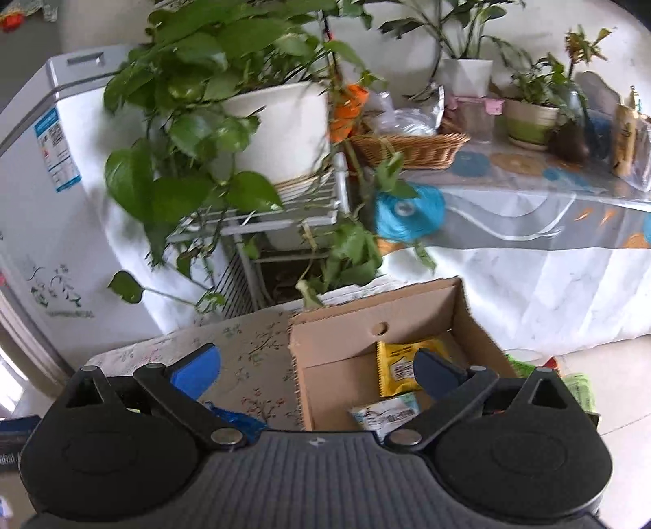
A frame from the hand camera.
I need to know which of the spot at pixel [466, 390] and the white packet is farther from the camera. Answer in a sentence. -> The white packet, it's more distant.
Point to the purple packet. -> I can't spot any purple packet.
